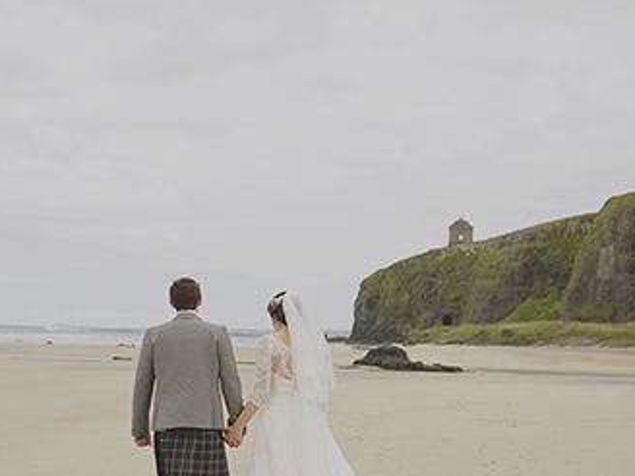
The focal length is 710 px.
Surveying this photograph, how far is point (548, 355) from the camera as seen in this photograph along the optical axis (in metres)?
49.2

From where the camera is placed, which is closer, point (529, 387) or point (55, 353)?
point (529, 387)

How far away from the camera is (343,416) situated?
15.4 metres

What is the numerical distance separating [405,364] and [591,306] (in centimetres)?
5244

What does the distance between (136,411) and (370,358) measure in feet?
108

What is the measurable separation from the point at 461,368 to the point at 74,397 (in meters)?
21.2

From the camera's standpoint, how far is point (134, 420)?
18.0ft

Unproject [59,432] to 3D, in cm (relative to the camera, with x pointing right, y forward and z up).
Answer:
(-484, 1286, -365)

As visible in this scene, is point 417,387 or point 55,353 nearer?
point 417,387

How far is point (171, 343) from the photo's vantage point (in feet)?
18.0

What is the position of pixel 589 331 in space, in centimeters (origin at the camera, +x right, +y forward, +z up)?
(2490, 6821, -871)

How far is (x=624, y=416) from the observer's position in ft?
50.4

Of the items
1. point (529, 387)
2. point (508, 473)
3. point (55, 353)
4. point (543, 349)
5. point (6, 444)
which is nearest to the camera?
point (508, 473)

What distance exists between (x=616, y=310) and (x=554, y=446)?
231 ft

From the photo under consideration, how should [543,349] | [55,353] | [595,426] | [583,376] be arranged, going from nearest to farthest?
[595,426]
[583,376]
[55,353]
[543,349]

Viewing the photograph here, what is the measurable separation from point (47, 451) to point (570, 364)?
3249 cm

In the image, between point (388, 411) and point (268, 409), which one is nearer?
point (268, 409)

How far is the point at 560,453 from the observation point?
436 inches

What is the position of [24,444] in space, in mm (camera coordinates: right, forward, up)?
(-4951, 11538, -3483)

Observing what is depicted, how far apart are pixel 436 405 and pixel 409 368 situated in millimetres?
16794

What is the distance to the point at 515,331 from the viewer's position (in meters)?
80.3

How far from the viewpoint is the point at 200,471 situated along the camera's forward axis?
5288 millimetres

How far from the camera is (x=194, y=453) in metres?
5.31
